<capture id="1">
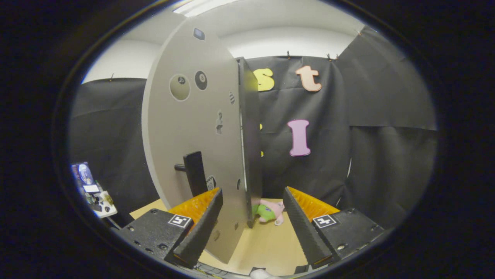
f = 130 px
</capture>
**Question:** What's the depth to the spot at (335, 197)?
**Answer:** About 96.1 centimetres.

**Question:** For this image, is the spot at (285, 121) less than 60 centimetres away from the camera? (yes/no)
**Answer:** No.

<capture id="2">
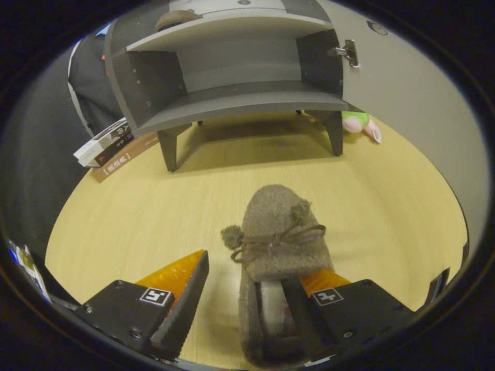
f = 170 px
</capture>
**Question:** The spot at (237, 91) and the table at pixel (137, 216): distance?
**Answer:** About 32.9 centimetres.

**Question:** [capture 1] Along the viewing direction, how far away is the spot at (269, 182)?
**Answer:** About 111.1 centimetres.

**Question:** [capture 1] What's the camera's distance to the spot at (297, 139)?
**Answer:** About 100.8 centimetres.

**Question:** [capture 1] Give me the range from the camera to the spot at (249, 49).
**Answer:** About 100.7 centimetres.

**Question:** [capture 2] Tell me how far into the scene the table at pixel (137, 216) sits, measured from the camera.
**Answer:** About 24.5 centimetres.

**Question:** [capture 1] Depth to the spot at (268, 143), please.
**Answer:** About 107.0 centimetres.

